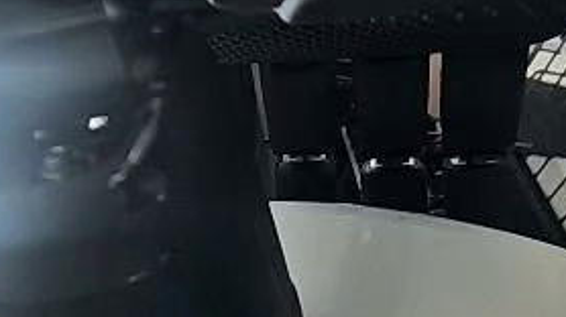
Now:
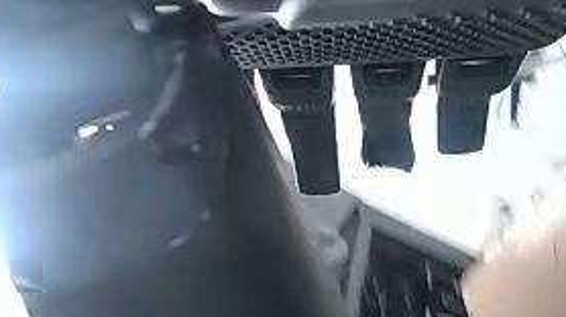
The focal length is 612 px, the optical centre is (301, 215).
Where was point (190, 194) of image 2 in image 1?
moved
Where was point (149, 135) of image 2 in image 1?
moved
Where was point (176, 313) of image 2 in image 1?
moved
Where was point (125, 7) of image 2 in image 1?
moved
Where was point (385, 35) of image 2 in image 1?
on the gripper
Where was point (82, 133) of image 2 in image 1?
moved
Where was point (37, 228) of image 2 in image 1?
moved
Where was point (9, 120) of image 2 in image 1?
moved
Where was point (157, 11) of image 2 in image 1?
moved
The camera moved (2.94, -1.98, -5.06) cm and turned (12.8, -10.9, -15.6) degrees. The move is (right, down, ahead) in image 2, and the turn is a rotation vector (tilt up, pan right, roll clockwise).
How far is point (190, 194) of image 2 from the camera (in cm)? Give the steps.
Match in image 1: it moved, so can't triangulate
Depth ≈ 6.3 cm
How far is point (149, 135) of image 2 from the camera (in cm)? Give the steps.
Match in image 1: it moved, so can't triangulate
Depth ≈ 6.0 cm
